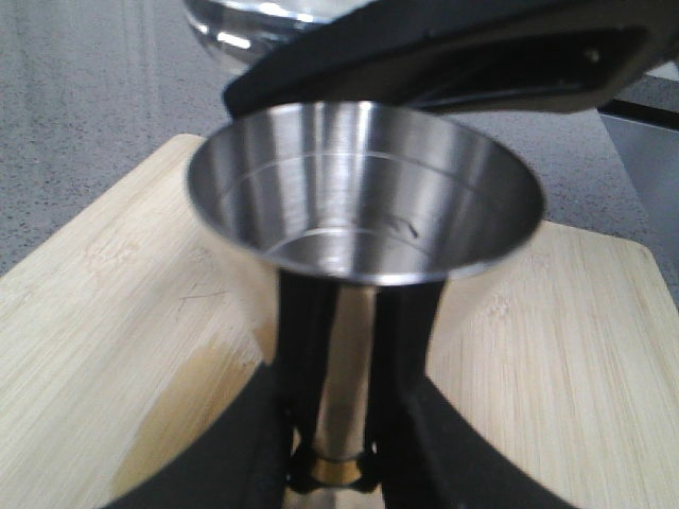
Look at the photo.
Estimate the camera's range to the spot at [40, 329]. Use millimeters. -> 183 millimeters
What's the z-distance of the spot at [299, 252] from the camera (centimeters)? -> 8.9 centimeters
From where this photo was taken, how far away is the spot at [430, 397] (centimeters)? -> 9.1 centimeters
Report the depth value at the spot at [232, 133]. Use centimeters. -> 7.4 centimeters
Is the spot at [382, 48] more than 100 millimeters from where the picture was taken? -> no
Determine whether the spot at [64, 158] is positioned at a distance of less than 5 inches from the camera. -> no
